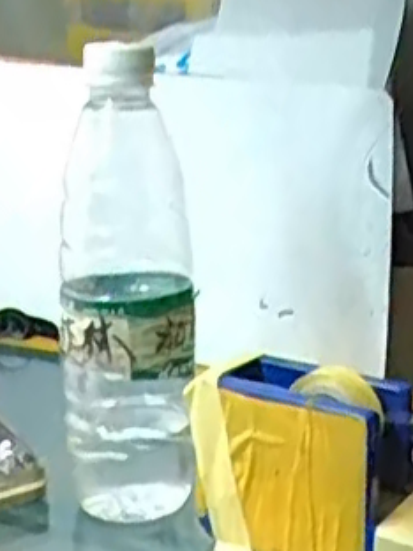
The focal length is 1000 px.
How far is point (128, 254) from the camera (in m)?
0.456
